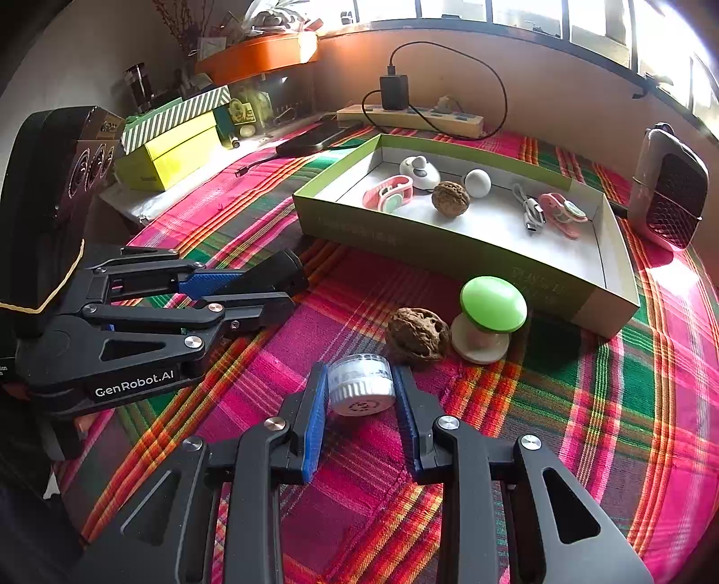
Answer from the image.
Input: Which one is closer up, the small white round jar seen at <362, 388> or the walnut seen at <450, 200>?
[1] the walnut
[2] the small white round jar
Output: [2]
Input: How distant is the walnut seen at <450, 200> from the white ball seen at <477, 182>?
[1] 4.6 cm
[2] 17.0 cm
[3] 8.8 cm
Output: [1]
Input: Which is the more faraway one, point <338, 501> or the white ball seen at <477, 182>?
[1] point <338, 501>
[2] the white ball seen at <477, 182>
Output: [2]
